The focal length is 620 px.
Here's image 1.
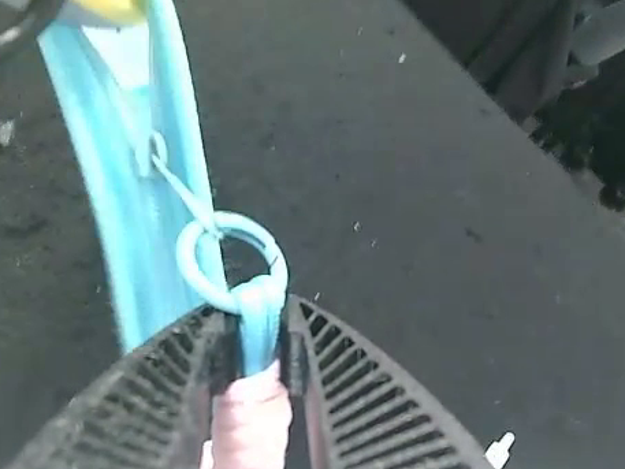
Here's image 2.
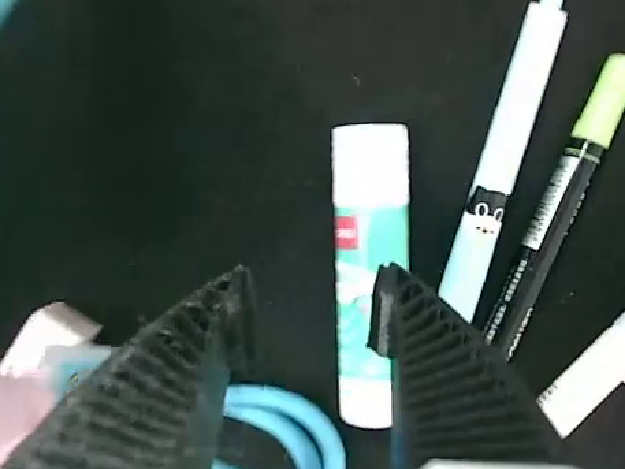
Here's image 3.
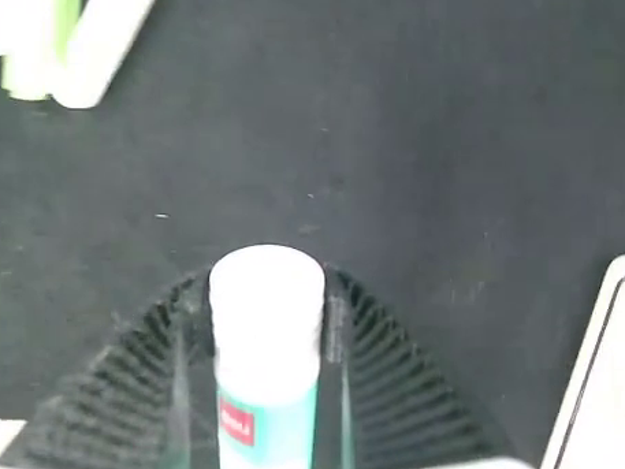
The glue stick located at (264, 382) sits 12.4 cm from the camera.
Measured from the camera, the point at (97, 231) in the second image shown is 18.0 cm away.
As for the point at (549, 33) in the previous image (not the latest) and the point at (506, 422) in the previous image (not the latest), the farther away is the point at (549, 33) in the previous image (not the latest).
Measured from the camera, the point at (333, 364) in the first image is 10.8 cm away.
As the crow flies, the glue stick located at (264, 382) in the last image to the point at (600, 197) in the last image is 16.6 cm.
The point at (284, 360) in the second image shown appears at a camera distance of 18.7 cm.
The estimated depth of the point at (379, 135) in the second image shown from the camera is 16.6 cm.
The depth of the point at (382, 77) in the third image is 20.6 cm.
